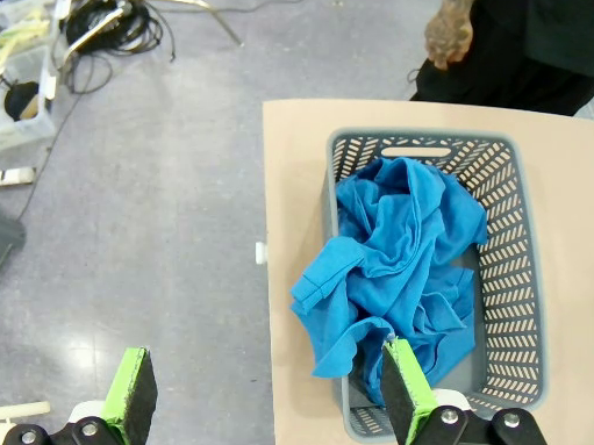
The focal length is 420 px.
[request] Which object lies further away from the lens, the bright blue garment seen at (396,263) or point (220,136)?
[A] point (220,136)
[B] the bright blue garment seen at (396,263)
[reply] A
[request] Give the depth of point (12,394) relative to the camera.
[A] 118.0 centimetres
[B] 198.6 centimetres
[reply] A
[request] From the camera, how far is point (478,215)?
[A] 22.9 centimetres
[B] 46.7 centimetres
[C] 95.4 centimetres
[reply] B
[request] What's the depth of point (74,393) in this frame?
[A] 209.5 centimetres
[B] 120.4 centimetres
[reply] B
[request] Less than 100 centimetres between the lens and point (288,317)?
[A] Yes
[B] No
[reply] A
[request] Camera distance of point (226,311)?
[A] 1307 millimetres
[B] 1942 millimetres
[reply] A
